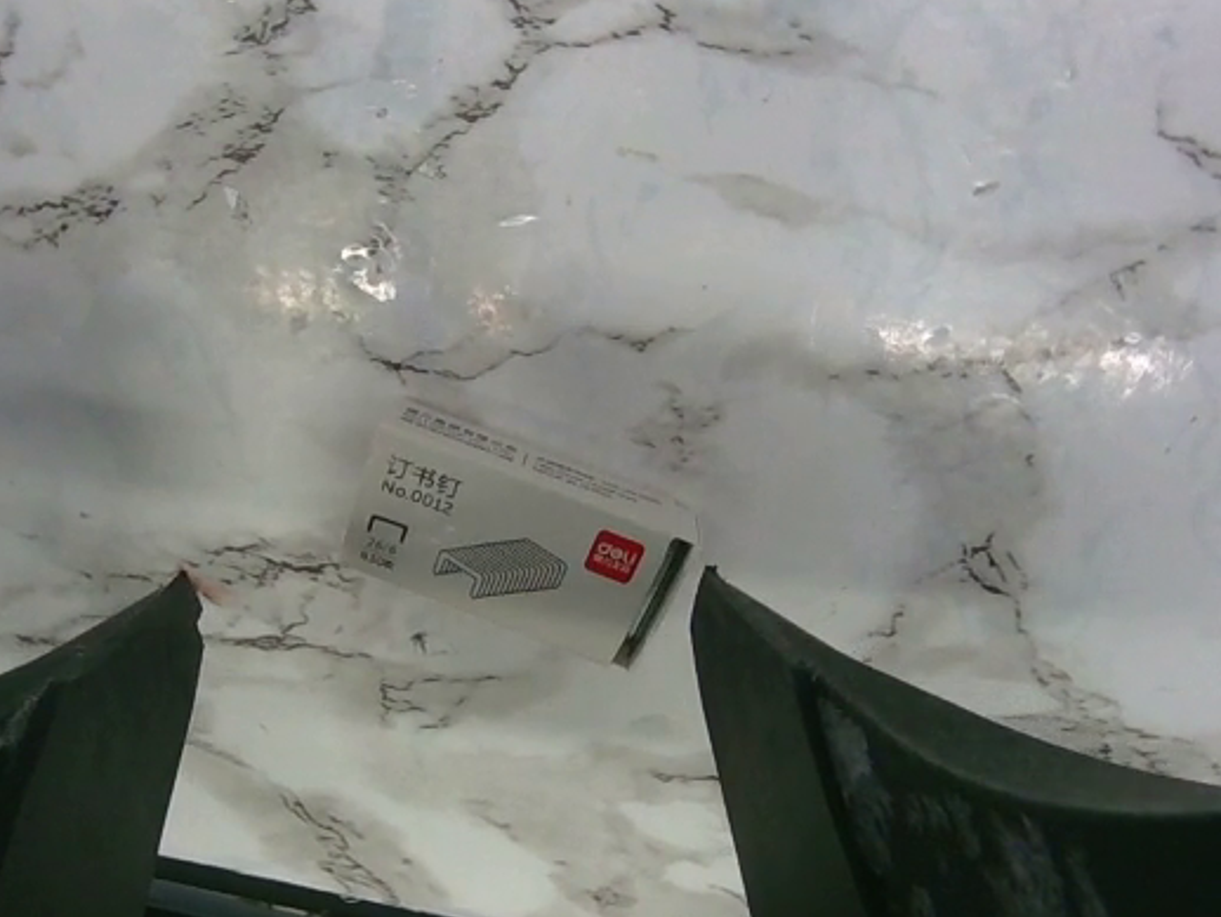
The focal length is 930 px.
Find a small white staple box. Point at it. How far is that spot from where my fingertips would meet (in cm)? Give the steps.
Where the fingertips would meet: at (444, 610), depth ≈ 14.9 cm
Small white staple box: at (479, 519), depth ≈ 16.2 cm
Ahead = object depth - fingertip depth = 16.2 - 14.9 = 1.3 cm
Right of the fingertips ≈ 0.6 cm
Down from the fingertips ≈ -1.4 cm
Distance = √(ahead² + right² + down²) = √(1.3² + 0.6² + (-1.4)²) = 2.0 cm
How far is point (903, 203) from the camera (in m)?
0.140
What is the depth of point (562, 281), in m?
0.156
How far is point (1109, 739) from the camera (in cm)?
17.5
